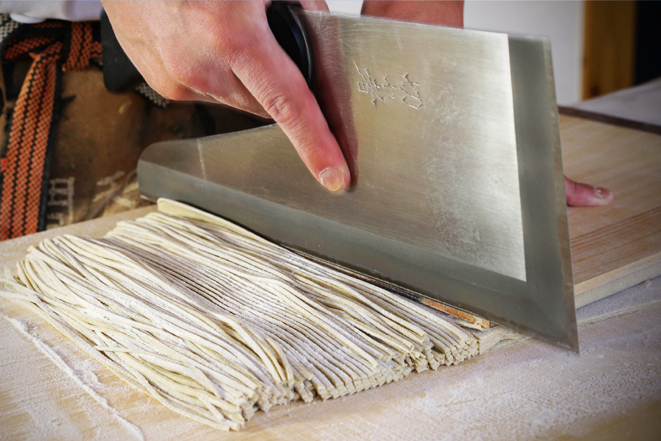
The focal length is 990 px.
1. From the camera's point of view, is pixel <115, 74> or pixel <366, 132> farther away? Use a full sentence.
Of pixel <366, 132> and pixel <115, 74>, the camera is farther from pixel <115, 74>.
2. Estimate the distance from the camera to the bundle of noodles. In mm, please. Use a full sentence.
The range from the camera to the bundle of noodles is 513 mm.
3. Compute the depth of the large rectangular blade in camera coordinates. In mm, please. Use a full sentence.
The camera is separated from the large rectangular blade by 518 mm.
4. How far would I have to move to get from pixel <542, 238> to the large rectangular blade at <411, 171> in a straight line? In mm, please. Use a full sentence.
The 3D distance between pixel <542, 238> and the large rectangular blade at <411, 171> comes to 79 mm.
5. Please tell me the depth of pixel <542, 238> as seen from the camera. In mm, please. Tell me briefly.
The camera depth at pixel <542, 238> is 476 mm.
